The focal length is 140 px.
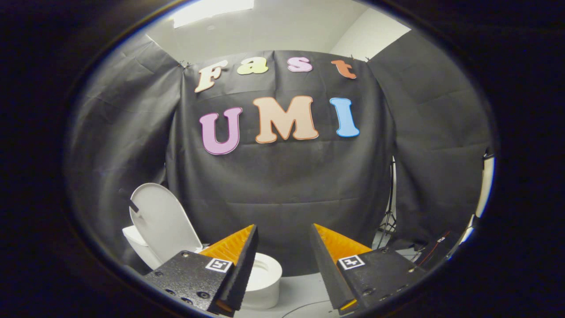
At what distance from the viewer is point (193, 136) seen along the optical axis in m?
0.749

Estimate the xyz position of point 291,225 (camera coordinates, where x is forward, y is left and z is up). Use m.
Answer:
(0.705, -0.030, -0.397)

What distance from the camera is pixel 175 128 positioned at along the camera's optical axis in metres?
0.717

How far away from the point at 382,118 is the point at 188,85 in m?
1.508

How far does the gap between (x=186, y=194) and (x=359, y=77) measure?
1.565 meters

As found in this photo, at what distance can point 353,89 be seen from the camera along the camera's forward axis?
0.799m

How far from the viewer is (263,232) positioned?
69.9 centimetres

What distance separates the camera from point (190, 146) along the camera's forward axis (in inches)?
28.90

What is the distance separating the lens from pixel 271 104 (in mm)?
774

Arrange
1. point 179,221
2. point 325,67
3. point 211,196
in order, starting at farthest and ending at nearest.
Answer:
point 325,67 > point 211,196 > point 179,221

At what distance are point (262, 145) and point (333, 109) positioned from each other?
0.497 m

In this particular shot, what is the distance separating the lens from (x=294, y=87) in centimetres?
79.4

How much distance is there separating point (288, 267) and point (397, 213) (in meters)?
0.862

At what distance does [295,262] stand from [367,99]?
1.325 meters

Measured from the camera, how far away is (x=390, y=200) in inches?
29.38

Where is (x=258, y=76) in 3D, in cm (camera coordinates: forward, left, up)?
(80.1, 19.2, 68.5)

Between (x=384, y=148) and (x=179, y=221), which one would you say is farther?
(x=384, y=148)

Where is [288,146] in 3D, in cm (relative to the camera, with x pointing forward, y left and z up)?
(75.3, -1.3, 9.8)

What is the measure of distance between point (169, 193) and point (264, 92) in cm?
86.7

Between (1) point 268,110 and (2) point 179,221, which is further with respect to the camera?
(1) point 268,110

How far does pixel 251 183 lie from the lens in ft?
2.390

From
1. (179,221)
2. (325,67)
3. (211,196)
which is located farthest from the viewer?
(325,67)
